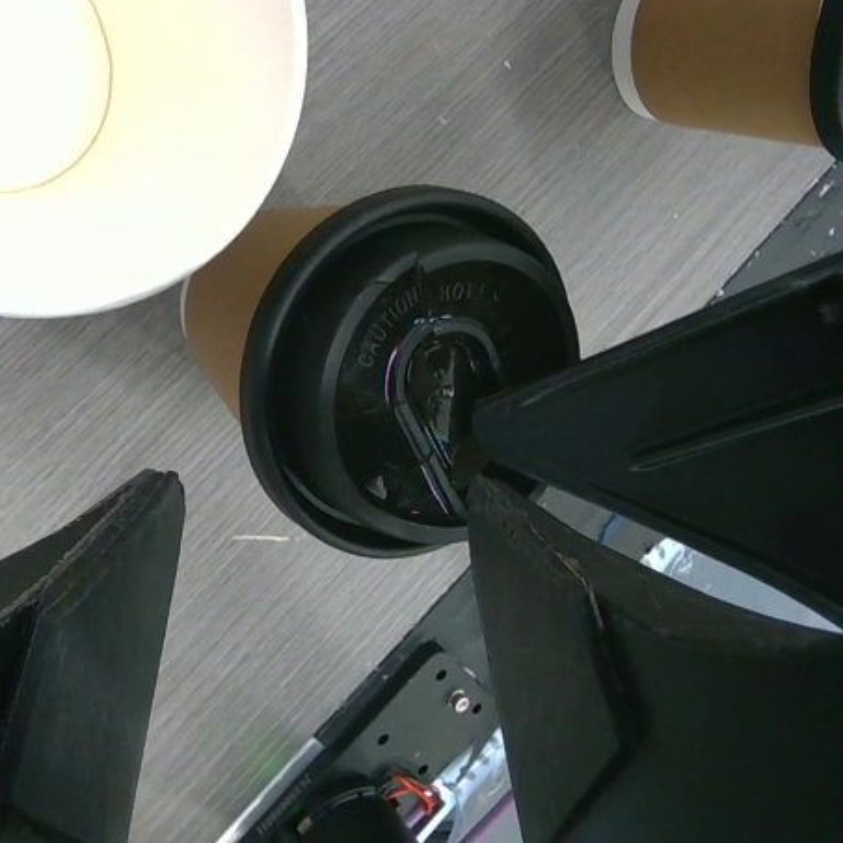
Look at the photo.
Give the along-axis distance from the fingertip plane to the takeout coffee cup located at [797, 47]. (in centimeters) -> 13.6 cm
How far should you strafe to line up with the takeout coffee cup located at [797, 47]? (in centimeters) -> right 14.1 cm
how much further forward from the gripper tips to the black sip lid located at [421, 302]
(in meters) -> 0.031 m
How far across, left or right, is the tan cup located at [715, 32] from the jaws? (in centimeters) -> right 13.0 cm
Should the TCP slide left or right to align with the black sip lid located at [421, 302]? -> right
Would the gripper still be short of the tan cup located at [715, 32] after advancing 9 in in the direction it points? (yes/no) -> no
